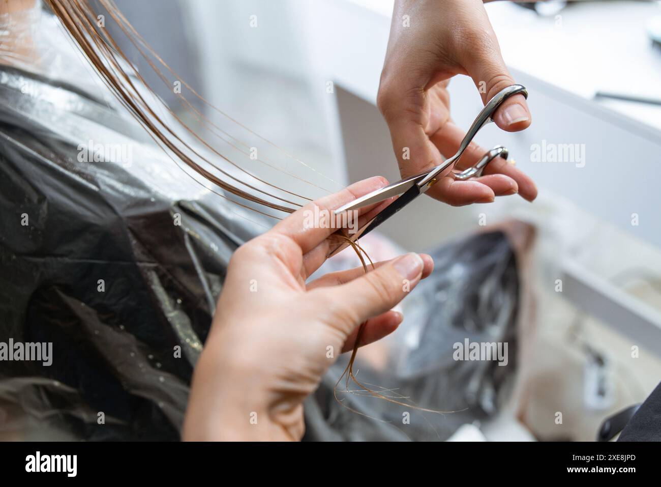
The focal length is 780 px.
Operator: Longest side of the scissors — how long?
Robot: ~153 mm
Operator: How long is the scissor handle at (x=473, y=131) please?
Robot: ~88 mm
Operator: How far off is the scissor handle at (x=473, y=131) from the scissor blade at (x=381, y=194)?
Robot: ~81 mm
